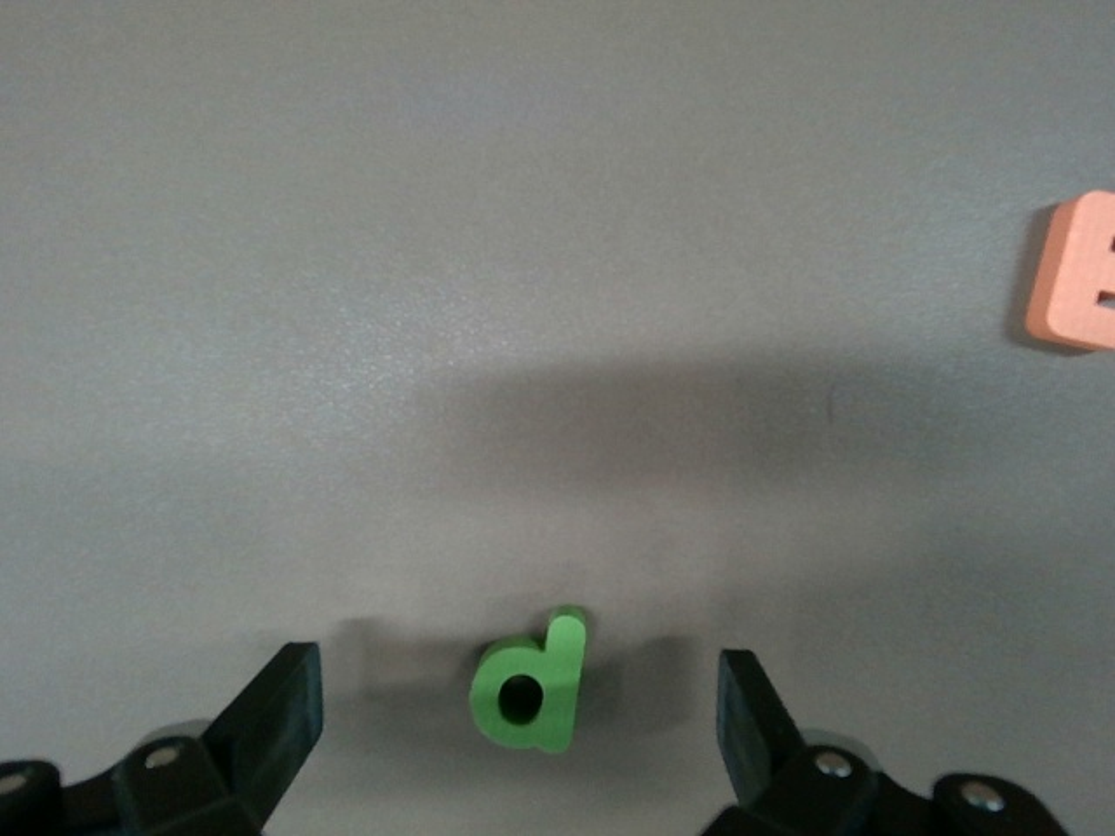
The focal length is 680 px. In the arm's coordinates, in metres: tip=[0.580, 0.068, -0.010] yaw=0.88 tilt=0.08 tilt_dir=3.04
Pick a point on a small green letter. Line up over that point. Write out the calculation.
Small green letter: at (525, 683)
Going straight down, the gripper lands at: (520, 681)
Gap right in the image ≈ 0.002 m
Gap up in the image ≈ 0.001 m
Image right, in the arm's axes = (cos(yaw), sin(yaw)) = (cos(0.88), sin(0.88)) = (0.637, 0.771)
Image up, in the arm's axes = (-sin(yaw), cos(yaw)) = (-0.771, 0.637)
Move = gap right × image right + gap up × image up = 0.002 × (0.637, 0.771) + 0.001 × (-0.771, 0.637) = (0.001, 0.002) m
New position = tip + move = (0.580, 0.068) + (0.001, 0.002) = (0.581, 0.070) m
Distance to move = √(0.001² + 0.002²) = 0.002 m
Lined up before the move (within 0.02 m)? 0.002 < 0.02, so yes
